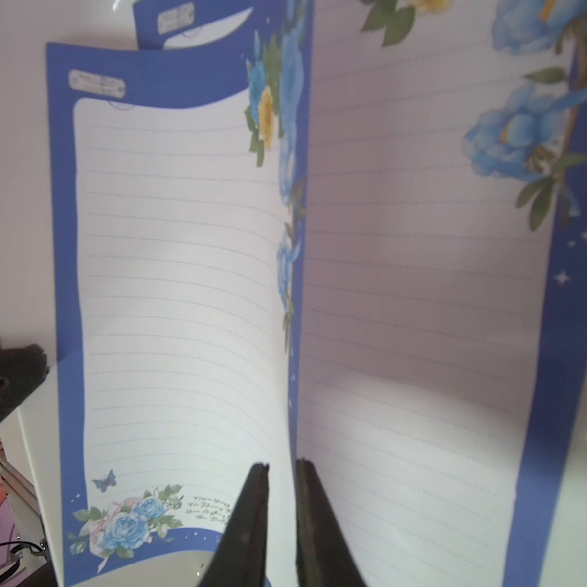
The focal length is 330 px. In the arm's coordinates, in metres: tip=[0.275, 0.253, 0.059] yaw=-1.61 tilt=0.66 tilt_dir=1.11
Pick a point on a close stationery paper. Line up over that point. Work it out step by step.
Close stationery paper: pixel (432, 237)
Going straight down, the gripper lands at: (354, 406)
Offset right in the picture ≈ 0.025 m
Offset up in the picture ≈ 0.064 m
Picture right, in the arm's axes = (cos(yaw), sin(yaw)) = (cos(-1.61), sin(-1.61)) = (-0.039, -0.999)
Picture up, in the arm's axes = (-sin(yaw), cos(yaw)) = (0.999, -0.039)
Move = offset right * picture right + offset up * picture up = 0.025 * (-0.039, -0.999) + 0.064 * (0.999, -0.039) = (0.063, -0.027) m
Goal = tip + move = (0.275, 0.253) + (0.063, -0.027) = (0.338, 0.226) m
Length of the move = sqrt(0.063^2 + (-0.027)^2) = 0.069 m
Already lined up (within 0.02 m)? 0.069 >= 0.02, so no
